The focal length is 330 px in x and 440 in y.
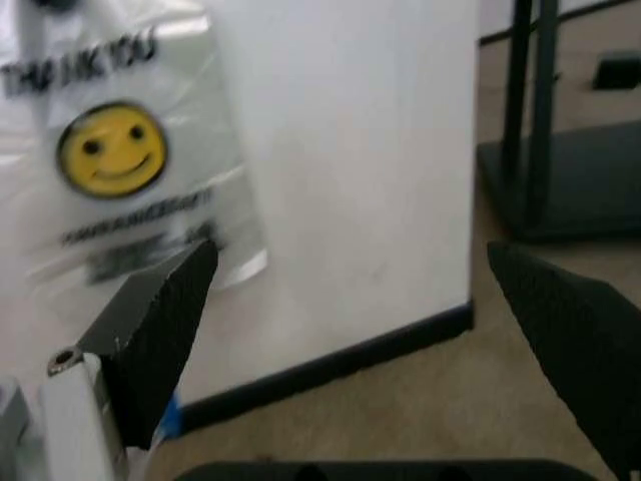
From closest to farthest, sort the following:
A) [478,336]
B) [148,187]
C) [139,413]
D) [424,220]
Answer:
[139,413] → [148,187] → [424,220] → [478,336]

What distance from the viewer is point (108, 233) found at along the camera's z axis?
438 millimetres

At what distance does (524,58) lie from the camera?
90.1 centimetres

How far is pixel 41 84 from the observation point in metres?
0.37

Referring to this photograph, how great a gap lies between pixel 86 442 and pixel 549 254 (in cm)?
90.8

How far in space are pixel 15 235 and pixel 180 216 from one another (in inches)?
8.05

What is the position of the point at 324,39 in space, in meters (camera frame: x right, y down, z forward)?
(0.008, -0.202, 0.427)

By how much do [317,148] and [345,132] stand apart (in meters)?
0.04

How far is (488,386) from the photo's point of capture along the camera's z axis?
0.56m

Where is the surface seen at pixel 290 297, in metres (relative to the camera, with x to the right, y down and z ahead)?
(-0.046, 0.068, 0.553)

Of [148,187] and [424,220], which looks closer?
[148,187]

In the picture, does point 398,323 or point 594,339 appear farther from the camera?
point 398,323

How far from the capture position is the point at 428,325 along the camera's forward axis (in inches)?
24.70

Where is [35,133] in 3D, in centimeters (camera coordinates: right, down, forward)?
(-33.4, -9.7, 38.0)

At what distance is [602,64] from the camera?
147.1 cm

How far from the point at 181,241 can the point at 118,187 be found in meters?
0.09

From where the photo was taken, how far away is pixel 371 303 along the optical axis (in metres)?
0.59

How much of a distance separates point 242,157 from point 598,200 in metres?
0.82

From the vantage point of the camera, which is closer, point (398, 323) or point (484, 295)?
point (398, 323)

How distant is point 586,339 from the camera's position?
0.08 m

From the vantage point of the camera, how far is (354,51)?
43.9 cm

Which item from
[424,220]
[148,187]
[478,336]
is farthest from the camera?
[478,336]

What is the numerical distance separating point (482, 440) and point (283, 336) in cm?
34.2
